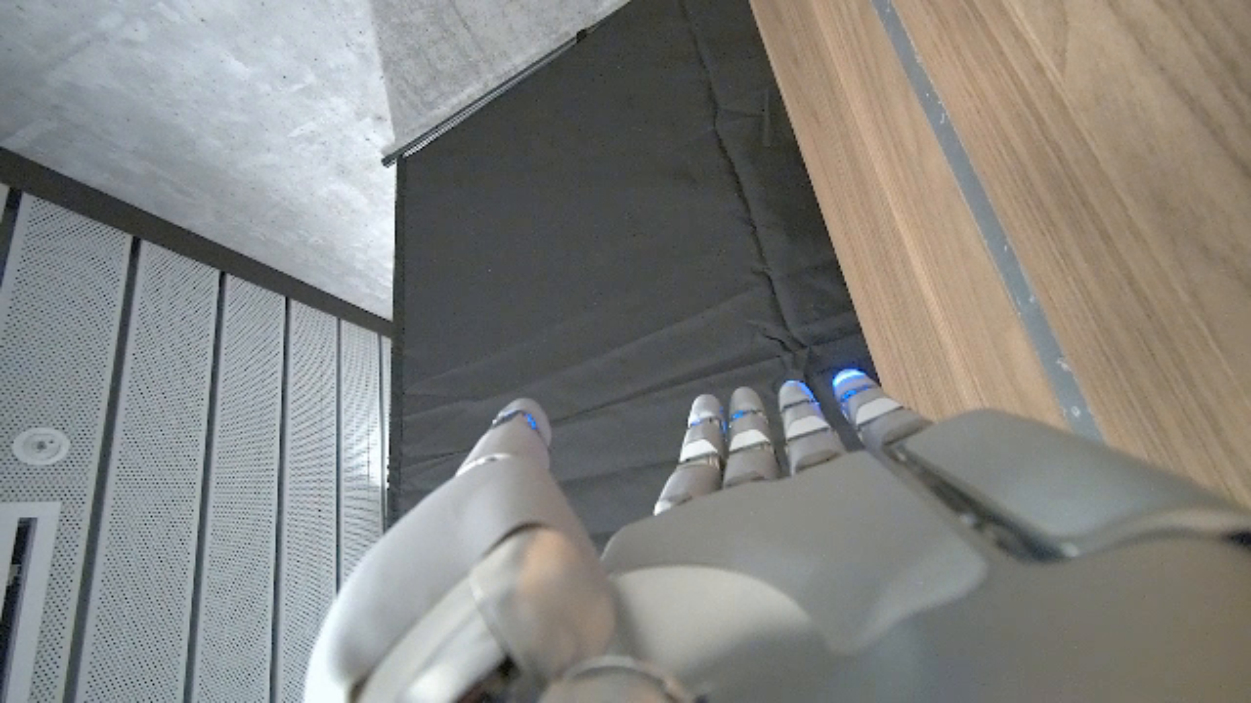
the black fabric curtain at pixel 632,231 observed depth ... 0.772 m
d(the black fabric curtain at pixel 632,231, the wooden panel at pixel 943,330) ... 0.540 m
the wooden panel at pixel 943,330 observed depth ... 0.327 m
